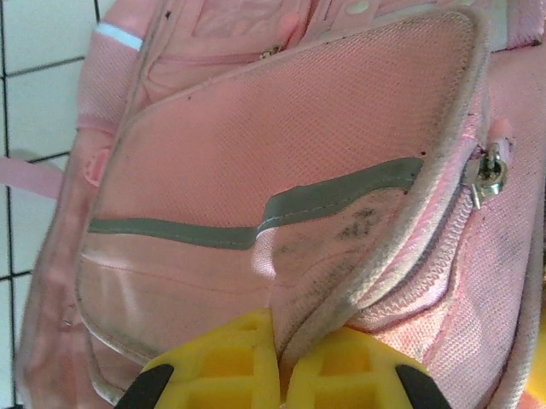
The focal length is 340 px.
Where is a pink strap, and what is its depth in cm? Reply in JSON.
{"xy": [38, 179], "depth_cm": 30.1}
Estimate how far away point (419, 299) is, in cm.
7.9
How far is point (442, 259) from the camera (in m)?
0.080
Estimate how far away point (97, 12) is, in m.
0.346
